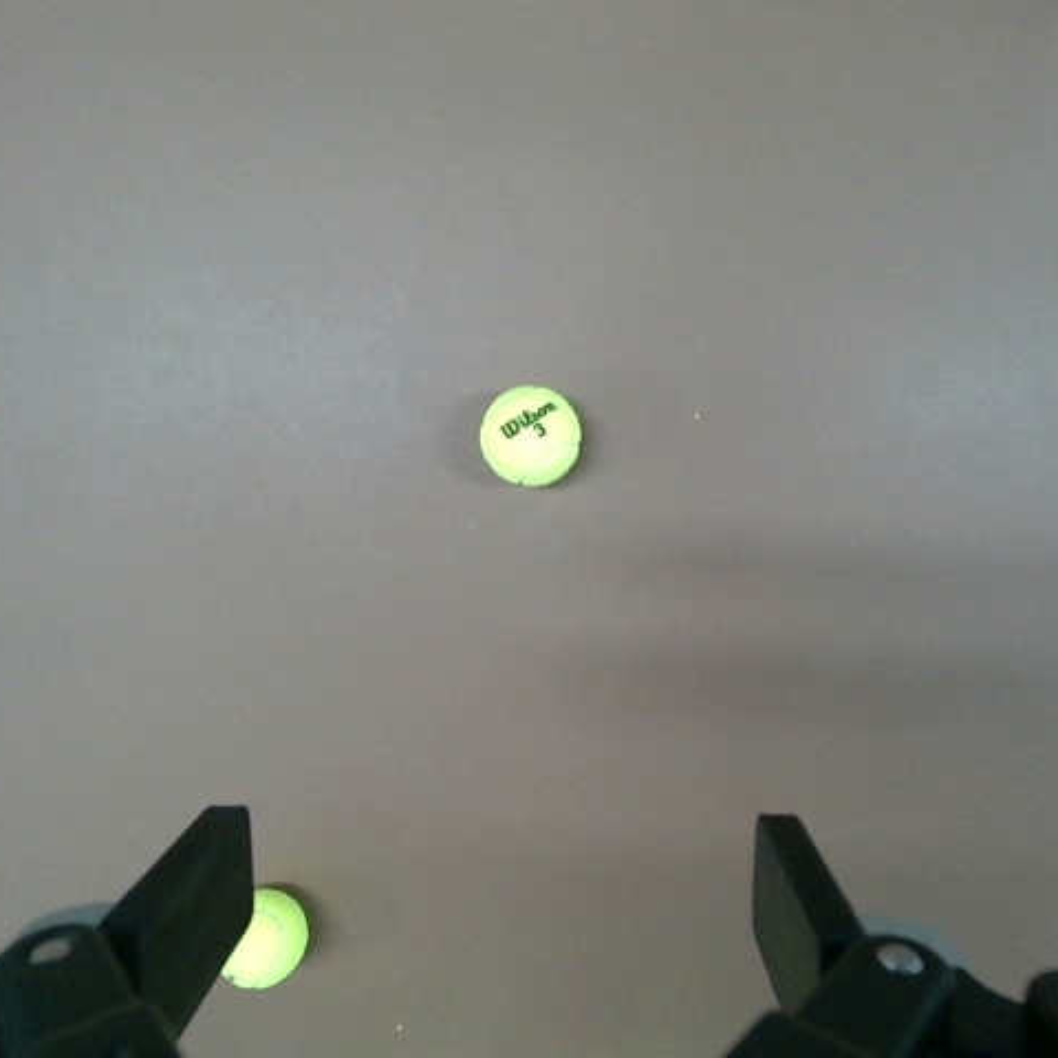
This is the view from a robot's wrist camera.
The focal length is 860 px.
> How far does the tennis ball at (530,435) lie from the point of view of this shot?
56.8 cm
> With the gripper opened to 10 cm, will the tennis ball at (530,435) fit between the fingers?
yep
